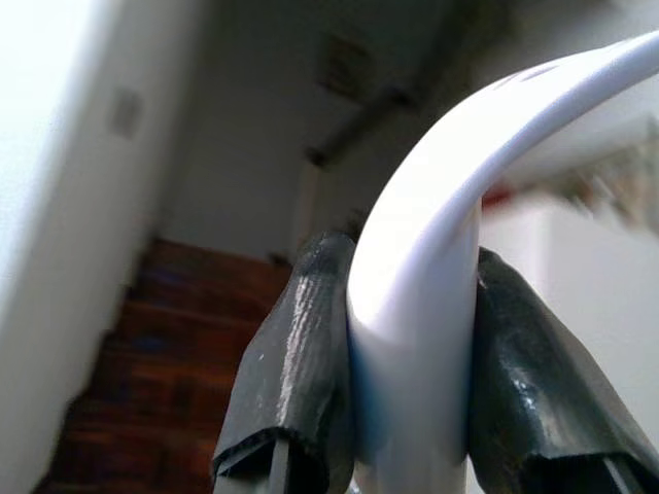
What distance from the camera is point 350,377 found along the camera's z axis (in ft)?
0.209

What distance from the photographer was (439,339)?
61 mm

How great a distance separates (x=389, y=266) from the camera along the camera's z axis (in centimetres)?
6.0

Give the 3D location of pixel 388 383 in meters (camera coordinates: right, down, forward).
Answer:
(0.009, 0.021, 0.062)

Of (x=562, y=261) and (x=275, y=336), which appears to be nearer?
(x=275, y=336)

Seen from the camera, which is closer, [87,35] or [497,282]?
[497,282]

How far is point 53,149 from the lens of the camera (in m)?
0.805

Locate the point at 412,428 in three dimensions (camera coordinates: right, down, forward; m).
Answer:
(0.013, 0.029, 0.064)

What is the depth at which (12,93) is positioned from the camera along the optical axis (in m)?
0.795

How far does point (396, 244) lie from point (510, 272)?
2.4 centimetres

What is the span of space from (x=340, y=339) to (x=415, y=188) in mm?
25

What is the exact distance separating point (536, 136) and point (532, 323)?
0.027 meters

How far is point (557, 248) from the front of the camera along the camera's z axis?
84.3 cm

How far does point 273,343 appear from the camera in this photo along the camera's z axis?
0.060 meters

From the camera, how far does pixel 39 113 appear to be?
2.625ft

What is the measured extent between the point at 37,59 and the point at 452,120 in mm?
1005

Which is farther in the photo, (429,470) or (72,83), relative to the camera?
(72,83)

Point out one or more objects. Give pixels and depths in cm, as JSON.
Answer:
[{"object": "dustpan handle", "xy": [432, 288], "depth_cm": 5.9}]
